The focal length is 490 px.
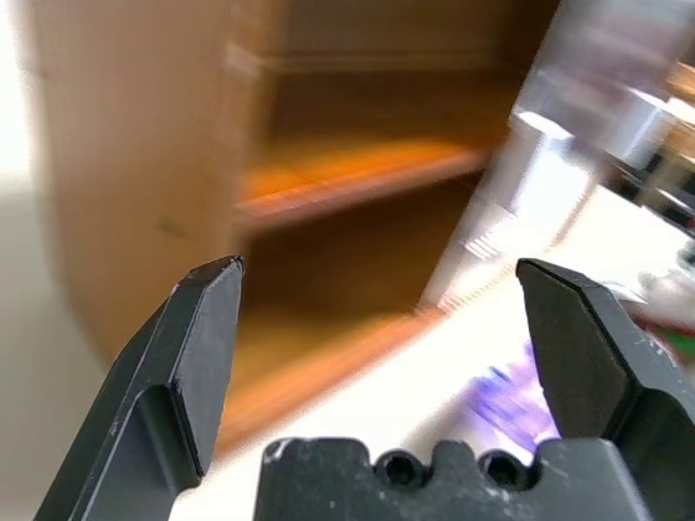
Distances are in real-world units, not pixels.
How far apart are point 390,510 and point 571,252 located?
55.8cm

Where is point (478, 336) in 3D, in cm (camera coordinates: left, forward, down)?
(-10.5, 39.5, 6.1)

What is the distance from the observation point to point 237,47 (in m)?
0.129

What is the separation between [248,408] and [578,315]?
8.71 inches

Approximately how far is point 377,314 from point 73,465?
0.305 metres

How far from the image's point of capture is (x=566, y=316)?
0.091m

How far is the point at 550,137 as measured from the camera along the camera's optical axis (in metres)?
0.289

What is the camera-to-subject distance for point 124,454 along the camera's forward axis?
2.53 inches

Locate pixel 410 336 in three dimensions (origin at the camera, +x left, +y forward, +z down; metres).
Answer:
(-0.046, 0.364, 0.056)

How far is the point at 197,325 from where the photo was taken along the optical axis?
0.081 m

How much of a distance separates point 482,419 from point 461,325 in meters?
0.093

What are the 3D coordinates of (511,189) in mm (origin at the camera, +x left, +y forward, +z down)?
(-107, 319, -47)

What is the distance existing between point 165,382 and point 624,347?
0.069 m

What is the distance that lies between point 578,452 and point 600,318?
0.091 feet

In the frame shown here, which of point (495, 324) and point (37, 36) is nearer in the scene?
point (37, 36)

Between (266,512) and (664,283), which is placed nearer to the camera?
(266,512)

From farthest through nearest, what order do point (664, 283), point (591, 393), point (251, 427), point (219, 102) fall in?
point (664, 283)
point (251, 427)
point (219, 102)
point (591, 393)

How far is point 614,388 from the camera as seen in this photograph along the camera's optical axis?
7.4 centimetres

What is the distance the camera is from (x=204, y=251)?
0.172 metres

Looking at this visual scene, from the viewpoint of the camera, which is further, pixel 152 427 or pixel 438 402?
pixel 438 402

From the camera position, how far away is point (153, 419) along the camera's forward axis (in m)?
0.070

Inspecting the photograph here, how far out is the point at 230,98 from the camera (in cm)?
13.8

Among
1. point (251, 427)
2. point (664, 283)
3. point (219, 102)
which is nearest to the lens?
point (219, 102)
